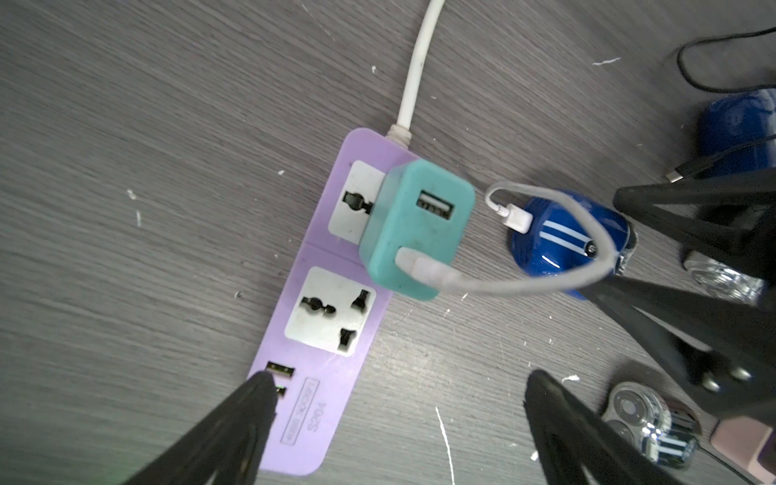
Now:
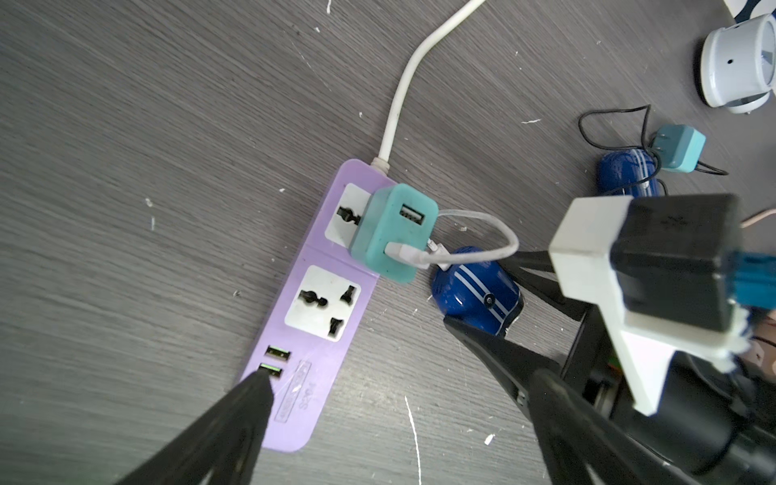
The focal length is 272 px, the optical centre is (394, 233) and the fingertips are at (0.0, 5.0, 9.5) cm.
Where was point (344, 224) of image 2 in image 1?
[353, 213]
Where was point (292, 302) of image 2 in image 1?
[292, 311]
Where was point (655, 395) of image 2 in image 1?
out of view
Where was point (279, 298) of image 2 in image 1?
[277, 306]
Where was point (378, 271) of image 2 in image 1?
[388, 287]
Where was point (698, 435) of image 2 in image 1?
out of view
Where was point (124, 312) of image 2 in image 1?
[119, 316]
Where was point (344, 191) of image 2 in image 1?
[350, 172]
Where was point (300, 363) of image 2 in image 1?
[306, 381]
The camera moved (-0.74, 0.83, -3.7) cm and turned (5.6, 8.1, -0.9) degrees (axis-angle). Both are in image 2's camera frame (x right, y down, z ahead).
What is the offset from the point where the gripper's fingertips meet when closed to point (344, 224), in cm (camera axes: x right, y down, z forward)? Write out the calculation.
In image 1: (353, 213)
Lens distortion: small
With the camera's turn undone = (353, 213) rotated by (-5.6, -8.1, 0.9) degrees = (313, 238)
Parallax in x = 313 − 344 = -31 px
Pixels from centre = 313 − 394 = -81 px
Depth = (focal length × move right − pixels from centre × move ahead) / parallax = (272 × (-0.74) − (-81) × (-3.7)) / (-31) = (-201.28 − 299.7) / (-31) = -500.98 / (-31) = 16.2 cm
Right of the camera = (x − centre x) × depth / focal length = (344 − 394) × 16.2 / 272 = -3.0 cm
Down from the camera = (y − centre y) × depth / focal length = (224 − 233) × 16.2 / 272 = -0.5 cm
Offset = (right, down, depth) − fingertips = (-3.0, -0.5, 16.2) − (0.0, 5.0, 9.5) = (-3.0, -5.5, 6.7) cm
Between the fingers? no
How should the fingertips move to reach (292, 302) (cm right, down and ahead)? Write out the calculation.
In image 1: (292, 311)
Lens distortion: small
With the camera's turn undone = (292, 311) rotated by (-5.6, -8.1, 0.9) degrees = (239, 345)
Parallax in x = 239 − 292 = -53 px
Pixels from centre = 239 − 394 = -155 px
Depth = (focal length × move right − pixels from centre × move ahead) / parallax = (272 × (-0.74) − (-155) × (-3.7)) / (-53) = (-201.28 − 573.5) / (-53) = -774.78 / (-53) = 14.6 cm
Right of the camera ≈ -5.5 cm
Down from the camera ≈ 3.5 cm
Offset = (right, down, depth) − fingertips = (-5.5, 3.5, 14.6) − (0.0, 5.0, 9.5) = (-5.5, -1.5, 5.1) cm
Between the fingers? no
